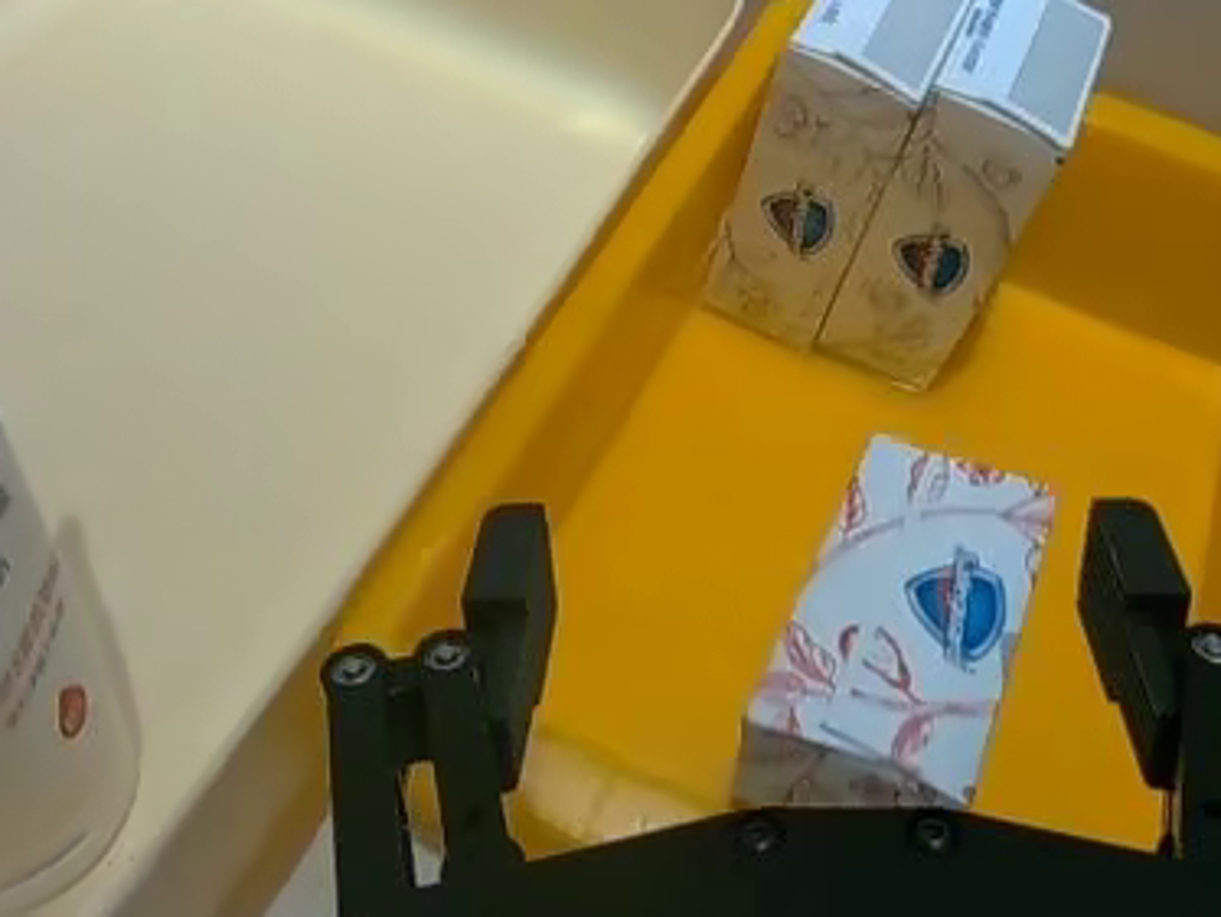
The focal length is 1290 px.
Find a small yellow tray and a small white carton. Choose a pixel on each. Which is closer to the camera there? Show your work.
Small yellow tray: at (1173, 344), depth ≈ 39.3 cm
Small white carton: at (853, 73), depth ≈ 29.9 cm
Compare the depths: 29.9 < 39.3
Closer: small white carton
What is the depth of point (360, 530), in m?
0.31
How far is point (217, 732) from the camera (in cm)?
27.2
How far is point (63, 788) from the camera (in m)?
0.23
